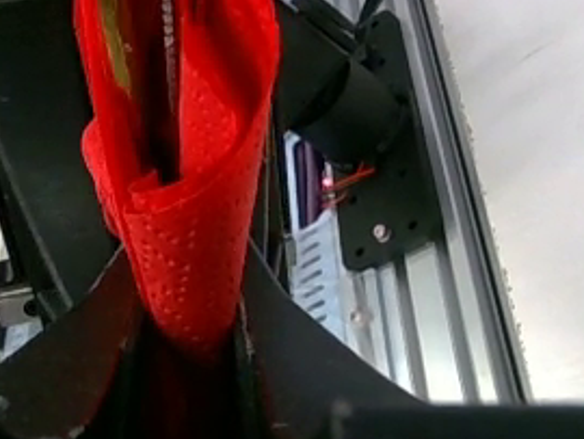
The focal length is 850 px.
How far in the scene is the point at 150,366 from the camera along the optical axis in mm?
98

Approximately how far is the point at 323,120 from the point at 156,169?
435 mm

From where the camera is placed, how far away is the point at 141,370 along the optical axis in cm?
9.2

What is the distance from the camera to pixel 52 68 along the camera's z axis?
16.0cm

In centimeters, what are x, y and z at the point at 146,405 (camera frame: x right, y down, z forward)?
(-1.7, 2.1, 9.6)

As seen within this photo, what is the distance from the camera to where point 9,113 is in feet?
0.525

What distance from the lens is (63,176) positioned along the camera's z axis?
164 mm

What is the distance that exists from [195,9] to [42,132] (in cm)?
8.3

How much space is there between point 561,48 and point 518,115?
4.7 centimetres

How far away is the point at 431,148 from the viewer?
54.0cm

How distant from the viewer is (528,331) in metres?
0.449

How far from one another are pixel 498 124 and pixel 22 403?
18.63 inches

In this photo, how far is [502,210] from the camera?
49.0 centimetres

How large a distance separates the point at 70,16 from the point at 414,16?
0.479 metres

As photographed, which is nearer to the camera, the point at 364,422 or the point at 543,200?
the point at 364,422

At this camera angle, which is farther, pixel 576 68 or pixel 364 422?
pixel 576 68

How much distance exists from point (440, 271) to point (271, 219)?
316 mm

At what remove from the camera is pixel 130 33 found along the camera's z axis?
0.092m

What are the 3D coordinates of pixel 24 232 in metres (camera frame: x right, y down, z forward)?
(-0.060, 0.003, 0.185)

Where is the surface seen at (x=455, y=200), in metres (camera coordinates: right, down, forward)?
(0.095, -0.013, 0.513)
